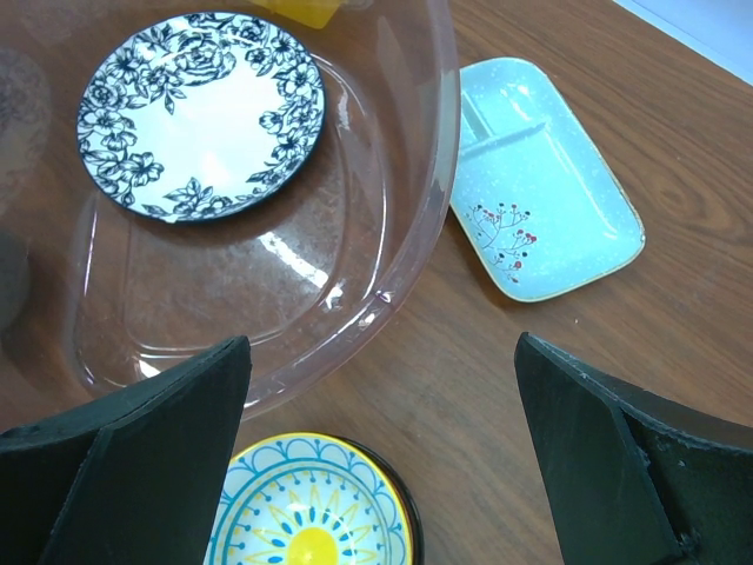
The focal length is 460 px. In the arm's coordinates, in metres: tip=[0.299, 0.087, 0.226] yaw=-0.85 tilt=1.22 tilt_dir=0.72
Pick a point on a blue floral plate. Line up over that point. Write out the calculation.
Blue floral plate: pixel (202, 112)
Spot straight below the gripper: (386, 407)
Gap right in the picture ≈ -0.165 m
Gap up in the picture ≈ 0.254 m
Picture right, in the arm's axes = (cos(yaw), sin(yaw)) = (cos(-0.85), sin(-0.85)) = (0.660, -0.751)
Picture up, in the arm's axes = (-sin(yaw), cos(yaw)) = (0.751, 0.660)
Move = gap right × picture right + gap up × picture up = -0.165 × (0.660, -0.751) + 0.254 × (0.751, 0.660) = (0.082, 0.292) m
Goal = tip + move = (0.299, 0.087) + (0.082, 0.292) = (0.381, 0.379) m
Distance to move = √(0.082² + 0.292²) = 0.303 m
Lined up before the move (within 0.02 m)? 0.303 ≥ 0.02, so no
